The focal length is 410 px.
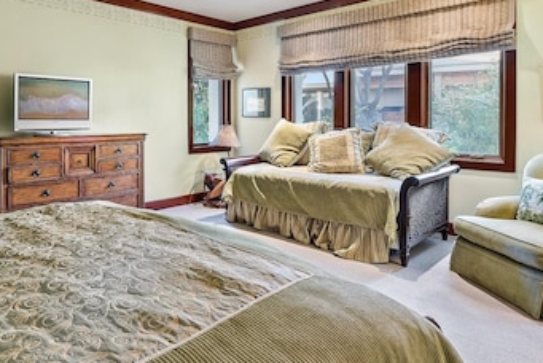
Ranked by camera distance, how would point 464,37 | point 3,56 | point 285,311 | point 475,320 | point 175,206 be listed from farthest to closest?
point 175,206 > point 464,37 > point 3,56 > point 475,320 > point 285,311

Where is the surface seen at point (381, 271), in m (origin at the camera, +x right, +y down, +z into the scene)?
(0.80, 0.68, 3.52)

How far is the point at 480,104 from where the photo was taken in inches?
177

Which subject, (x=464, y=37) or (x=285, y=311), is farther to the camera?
(x=464, y=37)

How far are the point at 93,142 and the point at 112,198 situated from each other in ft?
2.05

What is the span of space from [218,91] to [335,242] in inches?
124

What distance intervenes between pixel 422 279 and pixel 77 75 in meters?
3.80

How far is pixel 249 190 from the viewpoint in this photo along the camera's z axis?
4491mm

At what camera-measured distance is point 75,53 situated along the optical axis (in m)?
4.07

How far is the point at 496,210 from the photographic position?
3.42 m

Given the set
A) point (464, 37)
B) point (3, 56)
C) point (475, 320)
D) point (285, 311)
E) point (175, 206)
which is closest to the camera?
point (285, 311)

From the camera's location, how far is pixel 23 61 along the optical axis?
363 cm

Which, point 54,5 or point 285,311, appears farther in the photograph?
point 54,5

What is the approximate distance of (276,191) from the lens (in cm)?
426

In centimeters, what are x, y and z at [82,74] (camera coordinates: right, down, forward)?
(-213, -120, 417)

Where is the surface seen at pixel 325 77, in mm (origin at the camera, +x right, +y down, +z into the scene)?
(643, -1373, 5399)

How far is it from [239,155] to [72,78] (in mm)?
2859

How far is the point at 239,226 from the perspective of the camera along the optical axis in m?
4.62

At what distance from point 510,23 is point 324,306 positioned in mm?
3954

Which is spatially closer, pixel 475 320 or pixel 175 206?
pixel 475 320

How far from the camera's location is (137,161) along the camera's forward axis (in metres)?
4.30

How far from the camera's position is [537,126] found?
13.5 feet

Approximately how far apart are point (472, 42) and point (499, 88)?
52 cm
